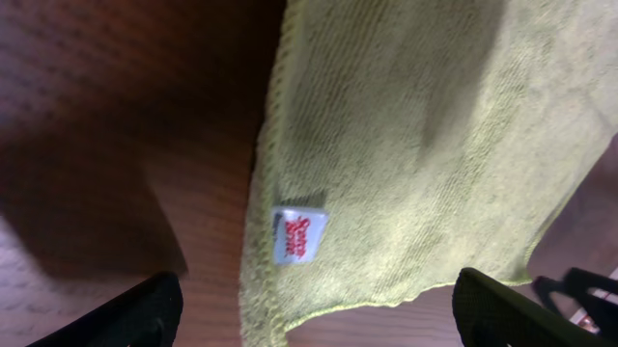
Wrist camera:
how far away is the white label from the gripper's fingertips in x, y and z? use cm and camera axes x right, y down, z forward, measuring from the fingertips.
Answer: -0.3, -1.8, 1.1
